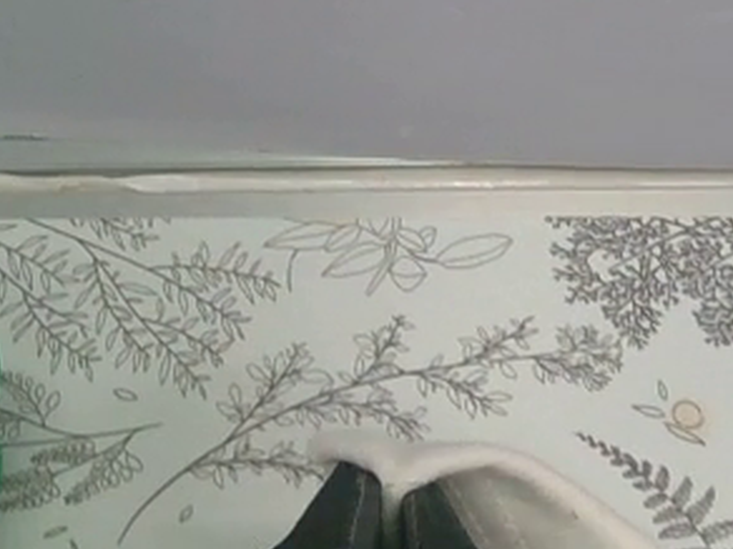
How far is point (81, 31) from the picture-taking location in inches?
9.13

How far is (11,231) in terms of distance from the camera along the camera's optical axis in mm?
262

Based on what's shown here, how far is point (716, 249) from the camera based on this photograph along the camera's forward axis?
0.261m

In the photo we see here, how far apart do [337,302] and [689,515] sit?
0.331 ft

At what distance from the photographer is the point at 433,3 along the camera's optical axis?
0.222 meters

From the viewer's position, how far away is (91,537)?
22.5cm

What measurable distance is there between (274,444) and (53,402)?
55mm

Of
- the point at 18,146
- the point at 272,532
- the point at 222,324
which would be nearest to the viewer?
the point at 272,532

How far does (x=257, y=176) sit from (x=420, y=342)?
0.217ft

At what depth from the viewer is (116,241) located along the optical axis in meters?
0.260

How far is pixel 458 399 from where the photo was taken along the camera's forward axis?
241mm

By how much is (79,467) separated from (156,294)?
4.8 centimetres

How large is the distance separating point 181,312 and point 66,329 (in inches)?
1.14

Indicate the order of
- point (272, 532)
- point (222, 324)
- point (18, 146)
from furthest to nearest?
point (18, 146)
point (222, 324)
point (272, 532)

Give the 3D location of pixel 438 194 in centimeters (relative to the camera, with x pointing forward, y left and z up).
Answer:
(26.9, -1.9, 2.1)

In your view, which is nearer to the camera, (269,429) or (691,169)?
(269,429)

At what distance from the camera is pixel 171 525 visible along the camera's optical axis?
226mm

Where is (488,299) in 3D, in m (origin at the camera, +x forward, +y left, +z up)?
(0.253, -0.031, -0.007)

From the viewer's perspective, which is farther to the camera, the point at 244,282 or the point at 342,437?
the point at 244,282

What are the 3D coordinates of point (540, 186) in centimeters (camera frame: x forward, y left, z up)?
(27.0, -4.7, 2.3)

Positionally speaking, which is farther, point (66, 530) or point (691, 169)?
point (691, 169)

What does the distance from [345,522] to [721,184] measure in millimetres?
195

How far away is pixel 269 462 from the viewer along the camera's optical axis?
233 mm
